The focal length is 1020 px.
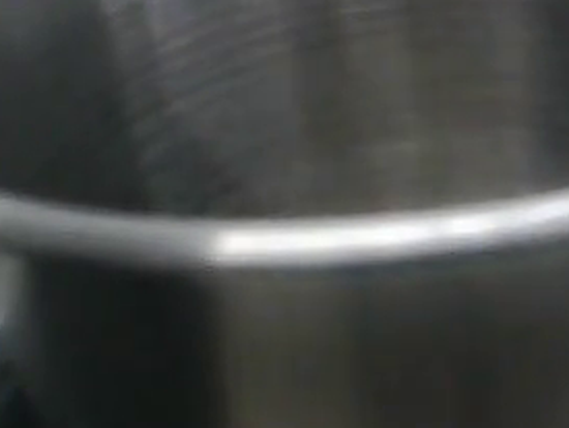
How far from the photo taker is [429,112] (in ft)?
0.461

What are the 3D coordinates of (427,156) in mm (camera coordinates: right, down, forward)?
(20, -8, 144)

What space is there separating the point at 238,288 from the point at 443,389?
0.046 feet

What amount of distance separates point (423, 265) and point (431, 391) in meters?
0.010

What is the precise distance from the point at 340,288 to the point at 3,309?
29mm

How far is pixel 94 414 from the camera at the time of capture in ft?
0.249

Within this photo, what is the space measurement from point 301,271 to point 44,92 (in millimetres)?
67

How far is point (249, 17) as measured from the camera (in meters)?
0.132

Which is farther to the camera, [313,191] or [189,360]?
[313,191]

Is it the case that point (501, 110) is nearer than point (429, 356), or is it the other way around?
point (429, 356)

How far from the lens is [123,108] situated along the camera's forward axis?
0.126 metres

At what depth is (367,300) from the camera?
0.057 metres

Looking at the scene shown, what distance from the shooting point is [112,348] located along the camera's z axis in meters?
0.067

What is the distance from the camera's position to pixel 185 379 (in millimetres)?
66

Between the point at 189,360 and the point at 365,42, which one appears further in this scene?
the point at 365,42

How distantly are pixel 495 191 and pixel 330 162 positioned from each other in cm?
2.4

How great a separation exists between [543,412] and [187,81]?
78 millimetres

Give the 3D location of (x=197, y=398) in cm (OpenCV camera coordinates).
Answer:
(-0.5, 1.1, 6.6)

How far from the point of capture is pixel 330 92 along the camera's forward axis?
139 mm

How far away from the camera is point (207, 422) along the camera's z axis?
0.068m

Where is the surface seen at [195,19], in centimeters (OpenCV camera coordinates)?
(-1.1, -2.4, 12.9)
